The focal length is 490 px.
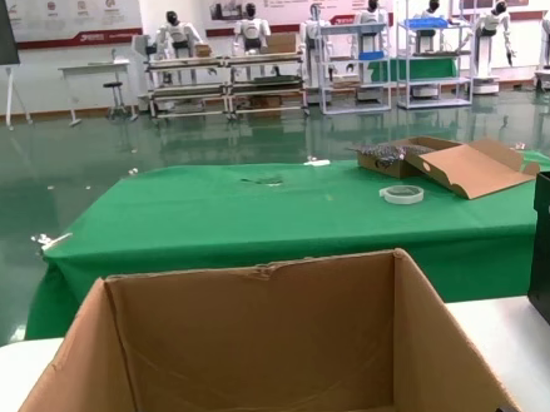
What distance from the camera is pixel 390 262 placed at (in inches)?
15.45

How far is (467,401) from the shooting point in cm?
27.2

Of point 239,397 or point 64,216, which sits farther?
point 64,216

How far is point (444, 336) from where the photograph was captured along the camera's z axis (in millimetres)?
304

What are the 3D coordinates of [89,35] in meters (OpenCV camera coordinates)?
(-2.505, -2.308, 6.849)

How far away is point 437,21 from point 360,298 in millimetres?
5895

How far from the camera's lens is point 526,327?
539mm

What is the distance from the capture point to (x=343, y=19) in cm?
688.6

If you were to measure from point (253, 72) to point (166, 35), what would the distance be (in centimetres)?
129.2

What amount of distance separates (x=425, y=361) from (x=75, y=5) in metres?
7.507

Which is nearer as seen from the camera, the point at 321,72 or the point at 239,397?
the point at 239,397

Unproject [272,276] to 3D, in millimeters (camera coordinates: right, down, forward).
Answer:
(-2, 56, 393)

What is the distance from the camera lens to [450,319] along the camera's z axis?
0.293m

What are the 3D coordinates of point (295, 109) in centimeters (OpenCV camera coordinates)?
(27.1, -126.3, 649.3)

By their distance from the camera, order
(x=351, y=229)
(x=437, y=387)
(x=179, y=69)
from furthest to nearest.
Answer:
(x=179, y=69) → (x=351, y=229) → (x=437, y=387)

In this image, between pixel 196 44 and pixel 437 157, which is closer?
pixel 437 157

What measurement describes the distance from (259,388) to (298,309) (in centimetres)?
8.6

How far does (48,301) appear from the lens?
2.976ft

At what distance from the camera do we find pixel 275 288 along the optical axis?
39.7cm

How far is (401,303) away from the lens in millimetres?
385

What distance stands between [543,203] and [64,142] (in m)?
6.023

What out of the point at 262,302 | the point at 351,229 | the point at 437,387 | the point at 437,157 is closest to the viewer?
the point at 437,387

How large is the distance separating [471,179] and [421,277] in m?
0.805
